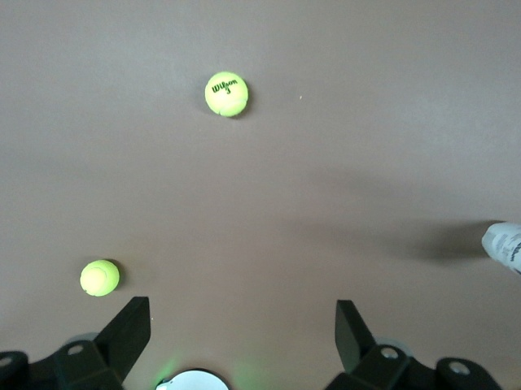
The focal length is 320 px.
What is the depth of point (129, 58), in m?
0.53
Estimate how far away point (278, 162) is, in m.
0.56
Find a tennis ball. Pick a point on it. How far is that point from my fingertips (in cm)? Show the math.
Where the fingertips would meet: pixel (243, 317), depth ≈ 16.4 cm
Tennis ball: pixel (226, 89), depth ≈ 48.0 cm
Ahead = object depth - fingertip depth = 48.0 - 16.4 = 31.6 cm
Right of the fingertips ≈ -4.5 cm
Down from the fingertips ≈ -22.8 cm
Straight-line distance = sqrt(ahead^2 + right^2 + down^2) = sqrt(31.6^2 + (-4.5)^2 + (-22.8)^2) = 39.2 cm
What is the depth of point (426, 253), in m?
0.60
